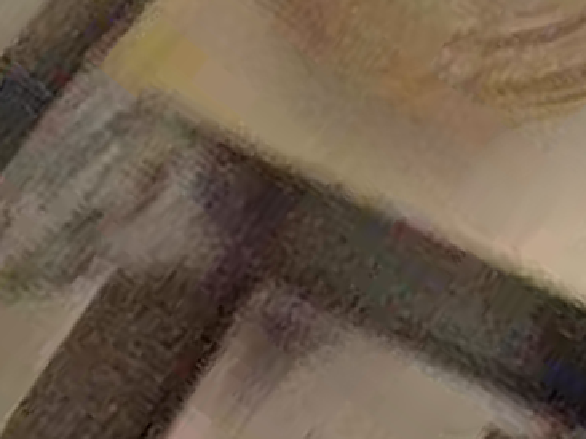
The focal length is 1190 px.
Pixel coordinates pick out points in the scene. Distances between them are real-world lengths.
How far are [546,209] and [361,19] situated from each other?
13.9 cm

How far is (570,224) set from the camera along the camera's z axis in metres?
0.614

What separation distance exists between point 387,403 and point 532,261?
238 millimetres

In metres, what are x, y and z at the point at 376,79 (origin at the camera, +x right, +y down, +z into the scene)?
(0.043, -0.073, 0.615)

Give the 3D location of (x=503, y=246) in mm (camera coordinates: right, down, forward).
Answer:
(109, 14, 613)

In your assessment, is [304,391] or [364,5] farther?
[304,391]

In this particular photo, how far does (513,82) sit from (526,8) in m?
0.044

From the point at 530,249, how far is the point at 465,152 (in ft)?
0.200

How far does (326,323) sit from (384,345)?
43 mm

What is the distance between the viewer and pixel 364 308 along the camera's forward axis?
32.13 inches

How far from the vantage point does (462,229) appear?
2.025 feet

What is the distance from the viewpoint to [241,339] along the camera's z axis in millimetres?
800

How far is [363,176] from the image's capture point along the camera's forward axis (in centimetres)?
63.1

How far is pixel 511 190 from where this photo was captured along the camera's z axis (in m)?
0.614

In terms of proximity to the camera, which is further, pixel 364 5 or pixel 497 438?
pixel 497 438

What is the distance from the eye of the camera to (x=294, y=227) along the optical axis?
807 millimetres

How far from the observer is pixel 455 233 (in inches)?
24.39

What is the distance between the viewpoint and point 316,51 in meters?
0.621

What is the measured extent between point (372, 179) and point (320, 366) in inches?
8.62

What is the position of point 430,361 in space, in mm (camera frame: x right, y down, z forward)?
(94, 97, 819)

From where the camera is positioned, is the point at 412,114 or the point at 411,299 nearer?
the point at 412,114
